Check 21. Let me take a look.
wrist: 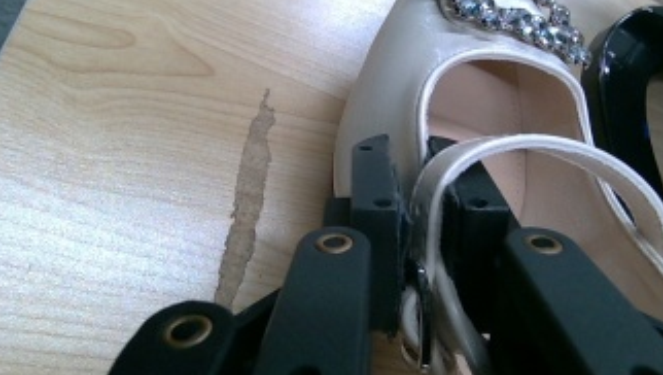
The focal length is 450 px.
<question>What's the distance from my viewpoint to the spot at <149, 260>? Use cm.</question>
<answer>12.5</answer>
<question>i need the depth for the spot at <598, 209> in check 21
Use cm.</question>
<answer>12.2</answer>
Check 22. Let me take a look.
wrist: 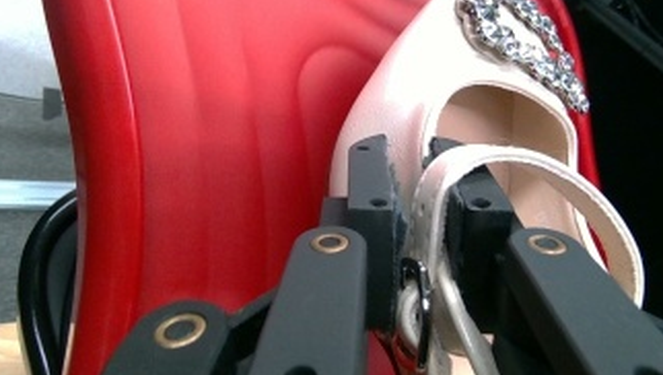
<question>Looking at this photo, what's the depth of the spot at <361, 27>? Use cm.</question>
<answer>18.2</answer>
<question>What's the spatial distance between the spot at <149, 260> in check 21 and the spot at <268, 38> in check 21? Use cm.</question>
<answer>8.9</answer>
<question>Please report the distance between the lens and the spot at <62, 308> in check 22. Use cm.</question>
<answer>26.9</answer>
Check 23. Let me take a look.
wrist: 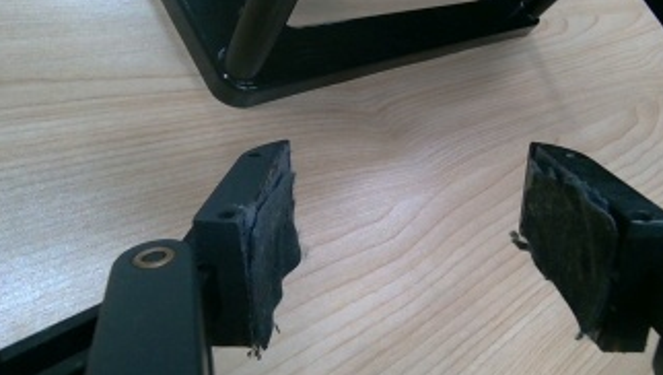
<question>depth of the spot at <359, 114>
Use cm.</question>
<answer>22.2</answer>
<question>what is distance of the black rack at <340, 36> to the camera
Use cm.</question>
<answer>22.4</answer>
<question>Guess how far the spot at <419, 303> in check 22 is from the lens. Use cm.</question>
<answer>8.7</answer>
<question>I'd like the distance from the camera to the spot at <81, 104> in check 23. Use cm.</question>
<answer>16.5</answer>
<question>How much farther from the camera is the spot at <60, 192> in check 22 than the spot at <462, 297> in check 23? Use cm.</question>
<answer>103.9</answer>
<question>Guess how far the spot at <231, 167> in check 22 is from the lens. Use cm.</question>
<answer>14.1</answer>
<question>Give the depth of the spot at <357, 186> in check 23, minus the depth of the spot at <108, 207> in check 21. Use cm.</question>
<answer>7.8</answer>
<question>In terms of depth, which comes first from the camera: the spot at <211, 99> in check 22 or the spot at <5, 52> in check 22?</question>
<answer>spot at <211, 99> in check 22</answer>
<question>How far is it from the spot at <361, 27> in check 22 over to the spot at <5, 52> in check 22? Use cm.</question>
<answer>171.0</answer>
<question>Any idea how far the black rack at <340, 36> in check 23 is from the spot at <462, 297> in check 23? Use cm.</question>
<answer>14.1</answer>
